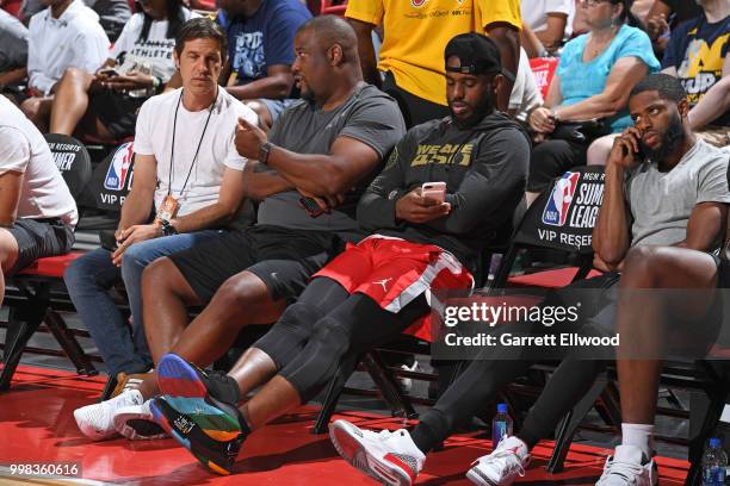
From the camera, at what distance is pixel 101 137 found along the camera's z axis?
47.7ft

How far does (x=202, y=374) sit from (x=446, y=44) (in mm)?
2610

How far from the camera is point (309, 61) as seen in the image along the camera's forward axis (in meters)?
9.83

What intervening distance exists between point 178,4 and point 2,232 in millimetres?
4304

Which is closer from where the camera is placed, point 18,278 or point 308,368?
point 308,368

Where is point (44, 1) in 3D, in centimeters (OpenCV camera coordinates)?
(-204, -153, 1544)

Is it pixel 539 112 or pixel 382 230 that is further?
pixel 539 112

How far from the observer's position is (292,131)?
32.8 feet

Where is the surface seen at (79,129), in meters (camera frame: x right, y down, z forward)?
(-1.71, -0.68, 14.55)

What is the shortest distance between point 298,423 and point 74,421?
878mm

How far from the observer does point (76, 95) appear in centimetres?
1429

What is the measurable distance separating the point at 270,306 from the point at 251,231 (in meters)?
0.82

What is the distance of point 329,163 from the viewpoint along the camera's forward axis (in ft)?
30.7

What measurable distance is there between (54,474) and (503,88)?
3060 millimetres

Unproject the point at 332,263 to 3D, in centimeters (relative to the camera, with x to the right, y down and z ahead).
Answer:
(-12, 8, 898)

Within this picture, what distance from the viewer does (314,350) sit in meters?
8.23

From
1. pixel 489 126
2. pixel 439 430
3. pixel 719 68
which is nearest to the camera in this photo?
pixel 439 430

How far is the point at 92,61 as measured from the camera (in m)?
15.1

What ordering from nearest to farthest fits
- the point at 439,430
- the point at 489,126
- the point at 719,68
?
the point at 439,430
the point at 489,126
the point at 719,68

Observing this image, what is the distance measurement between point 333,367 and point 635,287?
4.09 feet

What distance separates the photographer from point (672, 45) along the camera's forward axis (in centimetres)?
1228

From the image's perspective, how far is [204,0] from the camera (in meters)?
18.3
